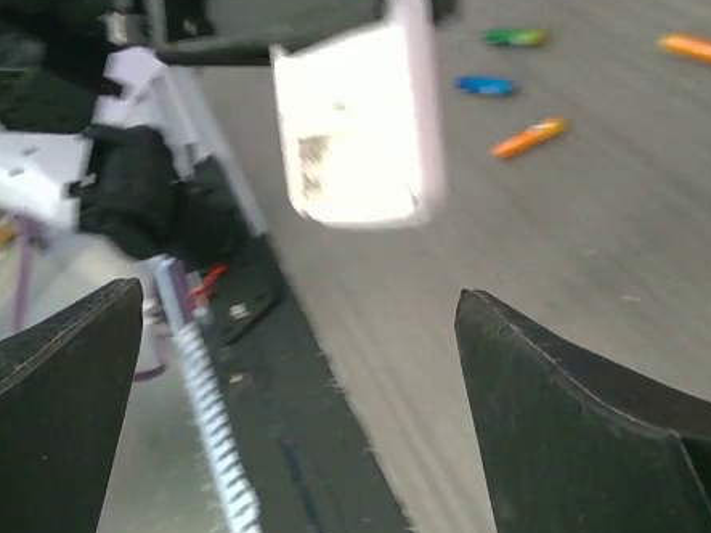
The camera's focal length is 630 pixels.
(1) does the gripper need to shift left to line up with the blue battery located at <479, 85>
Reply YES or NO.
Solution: NO
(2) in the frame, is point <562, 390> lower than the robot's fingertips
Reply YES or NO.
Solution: YES
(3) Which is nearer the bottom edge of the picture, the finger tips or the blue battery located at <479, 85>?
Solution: The finger tips
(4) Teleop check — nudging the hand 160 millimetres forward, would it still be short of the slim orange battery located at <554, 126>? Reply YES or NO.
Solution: YES
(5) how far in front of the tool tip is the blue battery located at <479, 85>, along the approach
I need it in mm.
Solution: 260 millimetres
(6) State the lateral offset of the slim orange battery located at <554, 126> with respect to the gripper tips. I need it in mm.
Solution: Right 149 millimetres
